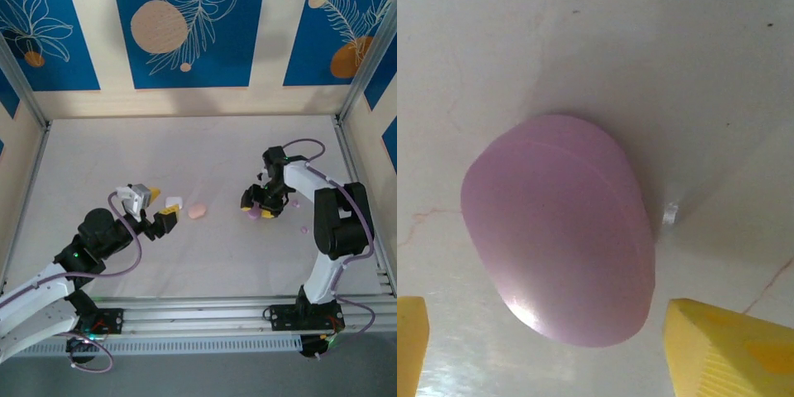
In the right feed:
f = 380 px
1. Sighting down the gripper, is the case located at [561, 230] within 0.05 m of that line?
Yes.
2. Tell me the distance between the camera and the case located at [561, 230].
That's 0.085 m.
